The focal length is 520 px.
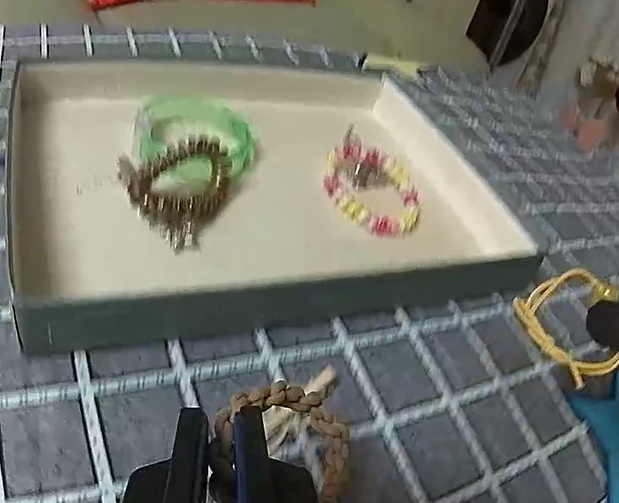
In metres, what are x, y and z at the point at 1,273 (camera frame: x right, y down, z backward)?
(-0.138, 0.008, -0.205)

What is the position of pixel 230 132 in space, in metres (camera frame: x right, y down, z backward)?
(-0.050, -0.078, -0.332)

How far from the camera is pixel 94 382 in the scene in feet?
0.606

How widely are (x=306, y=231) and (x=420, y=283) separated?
0.230 feet

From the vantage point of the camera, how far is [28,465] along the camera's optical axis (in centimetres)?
15.1

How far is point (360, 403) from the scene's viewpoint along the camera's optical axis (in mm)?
219

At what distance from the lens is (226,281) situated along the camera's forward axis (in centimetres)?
24.1

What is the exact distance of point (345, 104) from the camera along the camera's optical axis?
1.386 feet

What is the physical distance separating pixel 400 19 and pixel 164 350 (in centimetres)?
96.9

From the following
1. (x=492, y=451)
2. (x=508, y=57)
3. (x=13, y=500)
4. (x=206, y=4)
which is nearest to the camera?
(x=13, y=500)

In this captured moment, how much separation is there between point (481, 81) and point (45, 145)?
55.0 cm

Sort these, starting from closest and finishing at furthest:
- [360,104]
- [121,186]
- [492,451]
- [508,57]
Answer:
[492,451] < [121,186] < [360,104] < [508,57]

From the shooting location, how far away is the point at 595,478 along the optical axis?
0.752ft

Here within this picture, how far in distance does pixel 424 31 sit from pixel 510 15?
83.3 cm

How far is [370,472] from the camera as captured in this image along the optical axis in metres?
0.196

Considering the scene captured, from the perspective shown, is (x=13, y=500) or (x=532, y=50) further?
(x=532, y=50)

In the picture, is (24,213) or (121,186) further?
(121,186)

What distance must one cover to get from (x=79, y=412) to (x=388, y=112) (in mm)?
342

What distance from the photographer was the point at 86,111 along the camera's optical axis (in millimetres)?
312

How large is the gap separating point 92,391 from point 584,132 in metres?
2.479

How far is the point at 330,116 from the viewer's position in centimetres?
40.1

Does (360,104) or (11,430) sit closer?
(11,430)

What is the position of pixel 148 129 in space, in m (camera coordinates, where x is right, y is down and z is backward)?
(-0.092, -0.072, -0.288)
